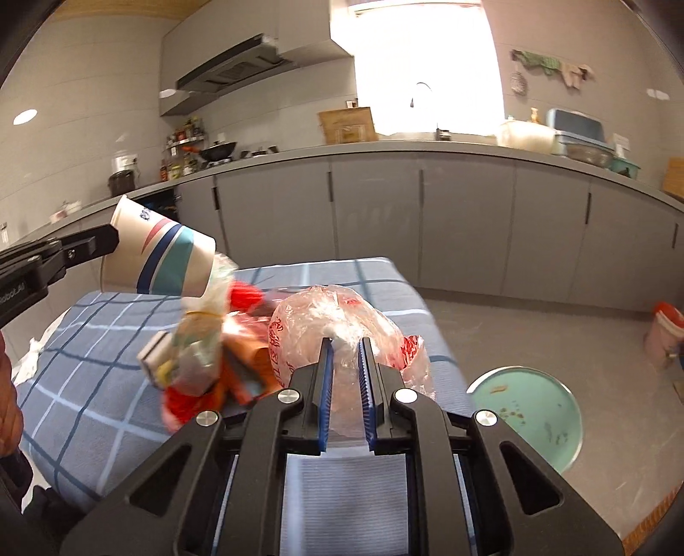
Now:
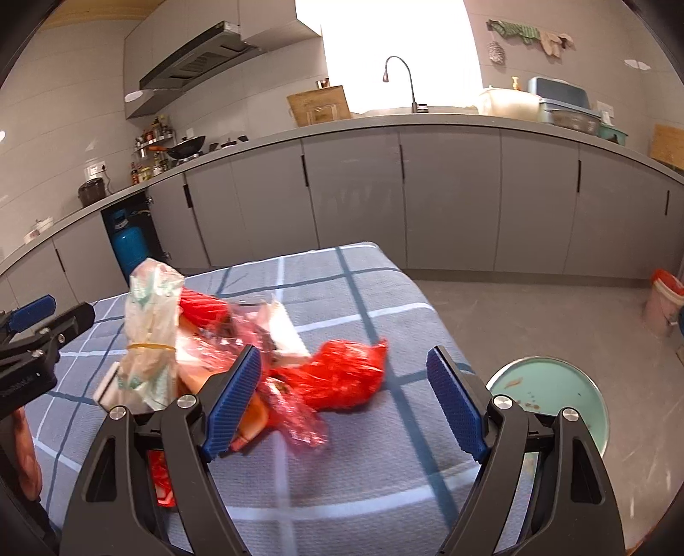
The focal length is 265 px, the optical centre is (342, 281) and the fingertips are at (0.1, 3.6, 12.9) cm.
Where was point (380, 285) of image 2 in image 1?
[390, 293]
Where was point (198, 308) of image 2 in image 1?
[239, 294]
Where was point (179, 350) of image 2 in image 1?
[226, 321]
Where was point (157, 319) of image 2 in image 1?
[215, 295]
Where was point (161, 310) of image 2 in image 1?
[218, 288]
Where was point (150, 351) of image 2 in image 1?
[206, 318]
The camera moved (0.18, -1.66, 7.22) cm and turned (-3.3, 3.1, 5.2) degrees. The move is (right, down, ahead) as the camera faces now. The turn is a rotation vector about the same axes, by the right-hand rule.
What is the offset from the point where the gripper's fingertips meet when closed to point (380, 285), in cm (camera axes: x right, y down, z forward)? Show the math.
Match in image 1: (390, 293)
Lens distortion: small
Corrected for the turn = (390, 293) rotated by (3.3, -3.1, -5.2) degrees = (376, 274)
Shift in y = 274 - 285 = -11 px
Pixels from centre = 274 - 281 = -7 px
Depth = (focal length * move down - pixels from centre * move ahead) / shift = (265 * (-1.66) - (-7) * 7.22) / (-11) = (-439.9 - (-50.54)) / (-11) = -389.36 / (-11) = 35.4 cm
Right of the camera ≈ 5.1 cm
Down from the camera ≈ 0.7 cm
Offset = (right, down, depth) - fingertips = (5.1, 0.7, 35.4) - (0.1, 3.6, 12.9) = (5.0, -2.9, 22.5) cm
Would closing now pinch that exact spot? no
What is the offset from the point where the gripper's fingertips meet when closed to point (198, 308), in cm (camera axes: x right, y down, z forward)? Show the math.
Match in image 1: (239, 294)
Lens distortion: too large to triangulate
Estimated depth ≈ 24.2 cm
Right of the camera ≈ -14.8 cm
Down from the camera ≈ 2.8 cm
Offset = (right, down, depth) - fingertips = (-14.8, 2.8, 24.2) - (0.1, 3.6, 12.9) = (-14.9, -0.8, 11.3) cm
Would closing now pinch that exact spot? no
